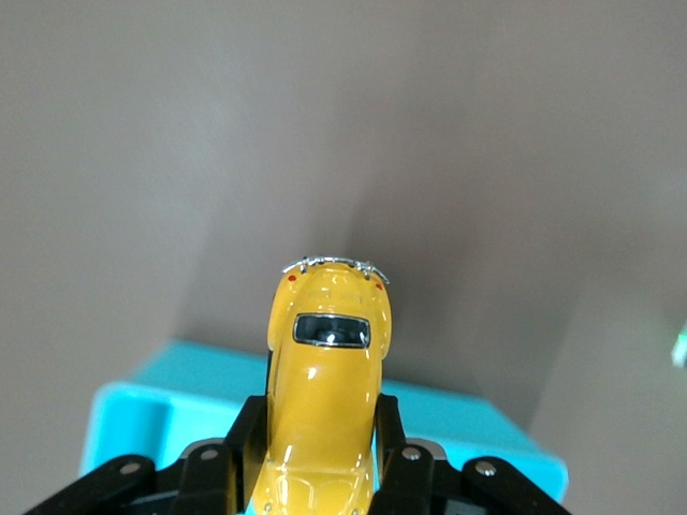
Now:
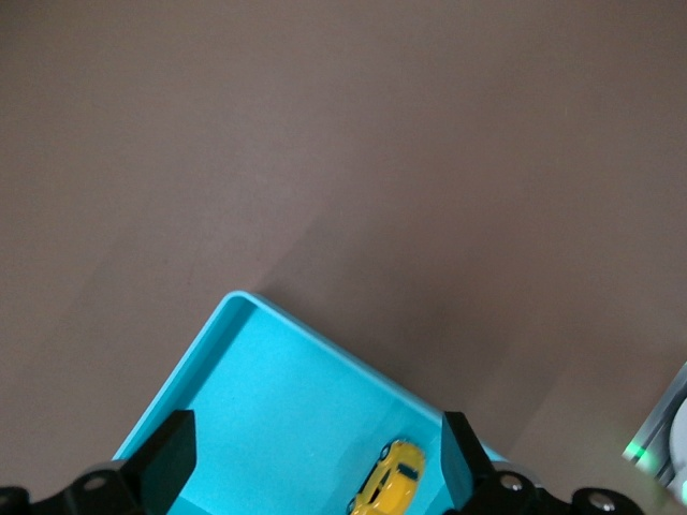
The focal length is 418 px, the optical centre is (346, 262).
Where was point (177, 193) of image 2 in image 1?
[21, 255]
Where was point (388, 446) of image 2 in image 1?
hidden
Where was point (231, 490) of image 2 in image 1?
out of view
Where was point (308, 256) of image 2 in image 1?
[219, 272]
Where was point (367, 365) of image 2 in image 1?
hidden
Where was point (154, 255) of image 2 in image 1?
[31, 339]
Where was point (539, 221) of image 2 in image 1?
[498, 121]
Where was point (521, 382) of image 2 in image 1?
[528, 324]
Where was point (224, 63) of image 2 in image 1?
out of view
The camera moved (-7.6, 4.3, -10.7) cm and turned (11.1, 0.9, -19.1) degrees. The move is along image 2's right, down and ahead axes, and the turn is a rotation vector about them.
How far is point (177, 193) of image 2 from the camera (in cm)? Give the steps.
In image 1: (21, 255)
Lens distortion: small
Without the rotation = (21, 255) rotated by (-11.1, -0.9, 19.1) degrees = (21, 227)
Shift in x = 21 - 177 = -156 px
Pixels from centre = 21 - 346 = -325 px
Depth = (focal length * move right - pixels from centre * move ahead) / shift = (418 * (-7.6) - (-325) * (-10.7)) / (-156) = (-3176.8 - 3477.5) / (-156) = -6654.3 / (-156) = 42.7 cm
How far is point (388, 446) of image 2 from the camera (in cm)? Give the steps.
In image 1: hidden, so can't triangulate
Depth by eye ~ 44.6 cm
